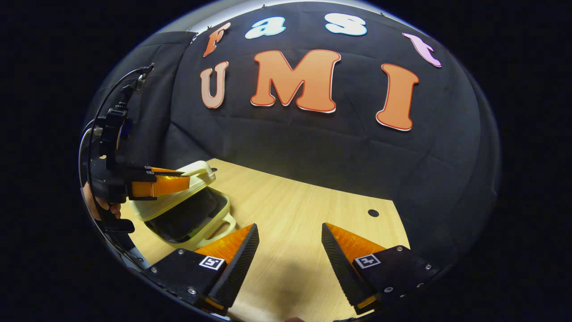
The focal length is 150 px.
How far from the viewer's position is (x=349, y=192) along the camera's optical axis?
638 mm

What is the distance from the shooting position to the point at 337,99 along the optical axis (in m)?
0.469

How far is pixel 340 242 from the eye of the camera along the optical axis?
10.8 centimetres

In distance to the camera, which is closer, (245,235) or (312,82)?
(245,235)

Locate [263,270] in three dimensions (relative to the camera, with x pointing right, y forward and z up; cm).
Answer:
(-6.4, 26.7, -30.0)

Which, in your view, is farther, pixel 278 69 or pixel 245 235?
pixel 278 69

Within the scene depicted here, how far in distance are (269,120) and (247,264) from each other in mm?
608

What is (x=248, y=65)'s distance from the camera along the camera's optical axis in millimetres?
499

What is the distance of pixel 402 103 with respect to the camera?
1.220ft

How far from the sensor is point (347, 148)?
0.547 meters

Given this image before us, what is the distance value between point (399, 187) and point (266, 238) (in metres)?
0.623

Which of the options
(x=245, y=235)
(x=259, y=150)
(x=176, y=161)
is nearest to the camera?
(x=245, y=235)

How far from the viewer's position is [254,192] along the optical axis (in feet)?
1.973

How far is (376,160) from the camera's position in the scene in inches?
20.50

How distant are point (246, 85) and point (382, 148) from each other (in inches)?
26.74

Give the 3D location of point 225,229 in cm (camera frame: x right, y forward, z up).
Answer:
(-19.0, 36.5, -22.0)

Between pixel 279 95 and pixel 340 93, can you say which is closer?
pixel 340 93

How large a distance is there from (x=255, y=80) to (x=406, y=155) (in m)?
0.757

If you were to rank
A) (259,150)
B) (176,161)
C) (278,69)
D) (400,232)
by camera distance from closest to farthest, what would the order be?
(400,232) → (278,69) → (259,150) → (176,161)

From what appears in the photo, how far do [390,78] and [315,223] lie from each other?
68.1 cm

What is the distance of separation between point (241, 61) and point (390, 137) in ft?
2.568

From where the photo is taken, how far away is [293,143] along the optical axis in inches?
24.50
